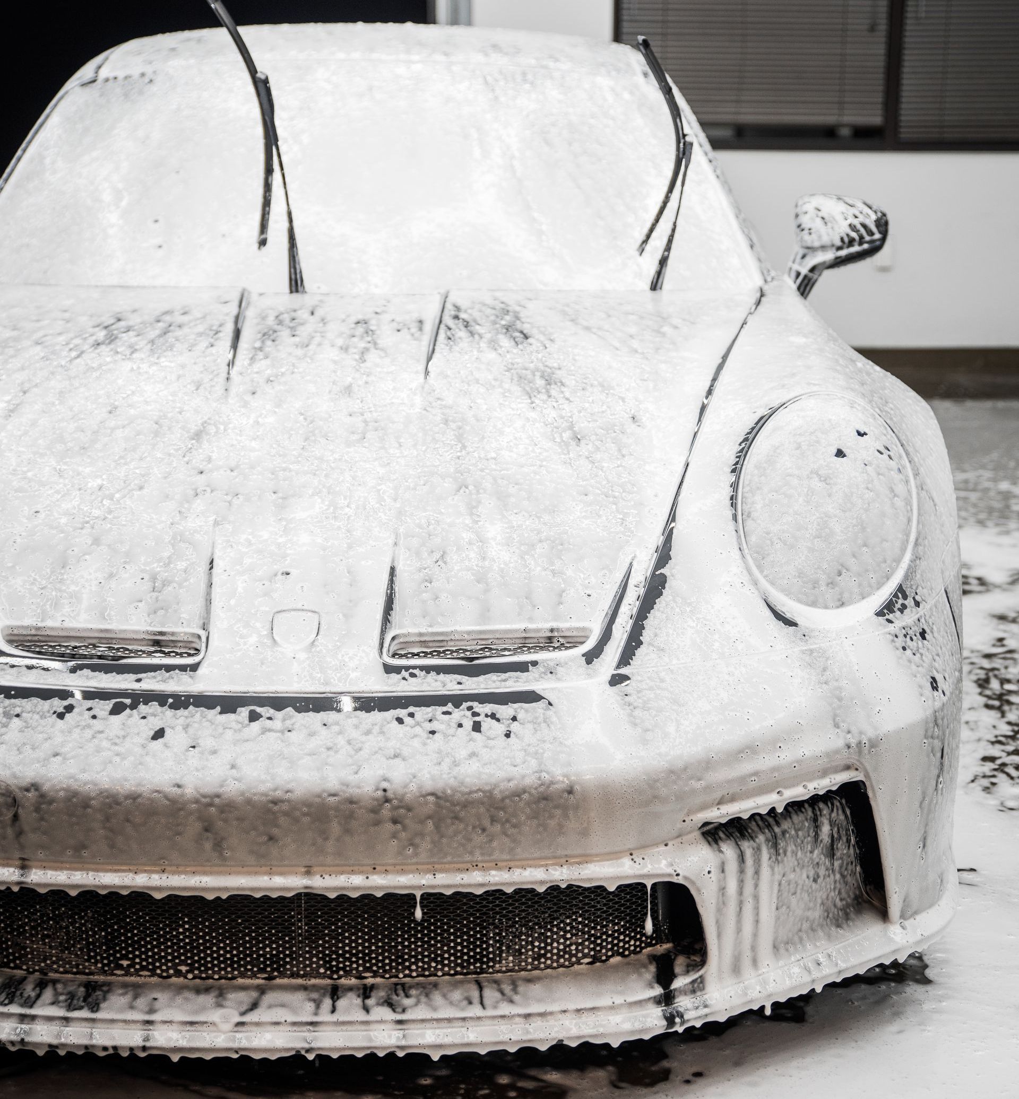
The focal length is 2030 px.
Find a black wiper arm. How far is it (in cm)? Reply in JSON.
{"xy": [676, 162], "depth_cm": 341.9}
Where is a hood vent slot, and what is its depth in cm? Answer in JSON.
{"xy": [485, 644], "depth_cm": 258.1}
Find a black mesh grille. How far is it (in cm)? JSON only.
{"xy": [103, 650], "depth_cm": 256.8}
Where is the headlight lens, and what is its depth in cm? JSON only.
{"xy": [825, 501], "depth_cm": 275.1}
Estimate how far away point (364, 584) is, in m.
2.63
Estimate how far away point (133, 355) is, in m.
2.99
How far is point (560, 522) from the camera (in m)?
2.72
